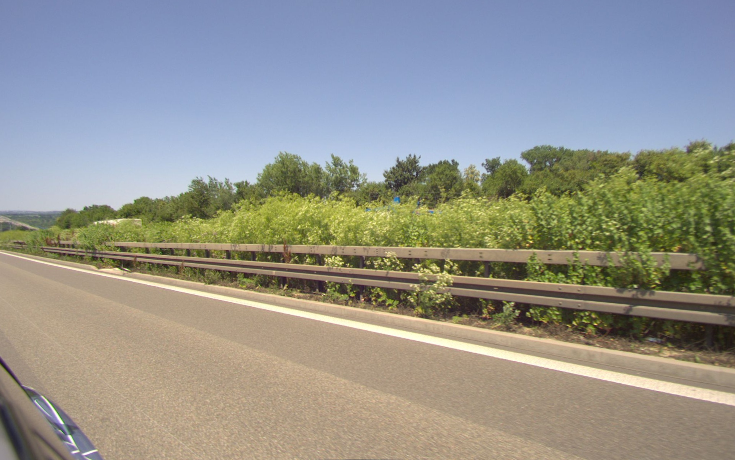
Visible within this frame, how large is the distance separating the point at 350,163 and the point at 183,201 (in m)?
41.0

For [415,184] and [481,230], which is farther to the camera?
[415,184]

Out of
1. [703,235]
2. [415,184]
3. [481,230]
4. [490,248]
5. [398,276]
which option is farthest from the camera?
[415,184]

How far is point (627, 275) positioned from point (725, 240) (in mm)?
1000

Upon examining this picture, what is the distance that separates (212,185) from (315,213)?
6441 cm

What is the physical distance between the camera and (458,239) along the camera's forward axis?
6.50 m

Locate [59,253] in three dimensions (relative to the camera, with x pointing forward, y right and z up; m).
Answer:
(24.26, -19.19, -1.57)

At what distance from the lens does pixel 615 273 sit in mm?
4716

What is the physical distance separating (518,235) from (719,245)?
2499mm

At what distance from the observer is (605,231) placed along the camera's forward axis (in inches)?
196

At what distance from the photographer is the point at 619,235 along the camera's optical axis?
15.8 ft

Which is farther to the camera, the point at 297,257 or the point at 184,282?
the point at 184,282

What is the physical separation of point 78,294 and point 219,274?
3.41 meters

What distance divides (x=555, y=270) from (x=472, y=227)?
1.45 meters

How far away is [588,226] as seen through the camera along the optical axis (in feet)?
16.9

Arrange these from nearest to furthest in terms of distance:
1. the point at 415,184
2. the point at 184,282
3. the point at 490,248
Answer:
the point at 490,248 < the point at 184,282 < the point at 415,184

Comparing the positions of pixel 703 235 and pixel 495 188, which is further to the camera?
pixel 495 188

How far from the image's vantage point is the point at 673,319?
4.26 m

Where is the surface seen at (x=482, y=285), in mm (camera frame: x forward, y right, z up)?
(5725, 1817, -830)

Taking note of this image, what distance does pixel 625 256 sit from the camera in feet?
14.8

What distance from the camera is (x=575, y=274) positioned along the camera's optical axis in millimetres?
5073

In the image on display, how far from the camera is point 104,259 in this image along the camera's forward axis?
18.0 m

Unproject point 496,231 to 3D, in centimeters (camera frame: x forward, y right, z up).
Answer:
(646, 227, -5)
